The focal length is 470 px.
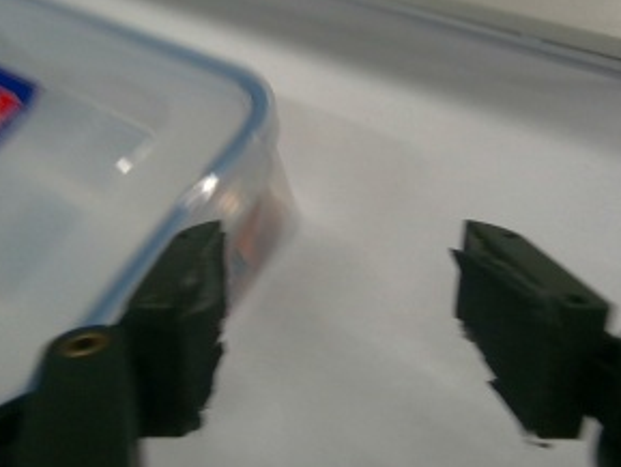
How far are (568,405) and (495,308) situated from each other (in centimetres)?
1.8

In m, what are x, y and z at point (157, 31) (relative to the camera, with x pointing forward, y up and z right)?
(0.269, 0.118, -0.089)

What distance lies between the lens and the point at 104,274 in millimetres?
199

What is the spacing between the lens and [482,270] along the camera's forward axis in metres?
0.086

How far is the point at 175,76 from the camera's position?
248 mm

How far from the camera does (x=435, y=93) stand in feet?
0.710

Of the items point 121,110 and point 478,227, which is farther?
point 121,110

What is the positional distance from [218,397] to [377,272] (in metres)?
0.075

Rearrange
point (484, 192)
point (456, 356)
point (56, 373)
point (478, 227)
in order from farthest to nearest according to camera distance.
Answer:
point (484, 192), point (456, 356), point (478, 227), point (56, 373)

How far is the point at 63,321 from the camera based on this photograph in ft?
0.628

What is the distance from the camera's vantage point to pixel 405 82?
22.2cm

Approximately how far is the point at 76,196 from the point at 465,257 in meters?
0.194

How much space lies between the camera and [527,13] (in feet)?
0.690

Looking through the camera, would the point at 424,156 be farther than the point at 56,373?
Yes

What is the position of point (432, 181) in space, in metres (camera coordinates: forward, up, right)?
(0.196, 0.022, 0.051)

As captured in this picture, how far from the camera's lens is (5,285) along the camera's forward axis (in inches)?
8.01

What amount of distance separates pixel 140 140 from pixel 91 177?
0.098 feet

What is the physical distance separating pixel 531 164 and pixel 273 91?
124 mm

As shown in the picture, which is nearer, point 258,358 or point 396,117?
point 258,358

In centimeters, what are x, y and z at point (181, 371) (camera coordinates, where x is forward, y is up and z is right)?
(7.0, -2.1, -1.9)

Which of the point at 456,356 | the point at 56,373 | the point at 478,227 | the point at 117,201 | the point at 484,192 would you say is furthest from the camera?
the point at 117,201

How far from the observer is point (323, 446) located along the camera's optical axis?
0.512 ft

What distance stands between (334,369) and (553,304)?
0.355ft
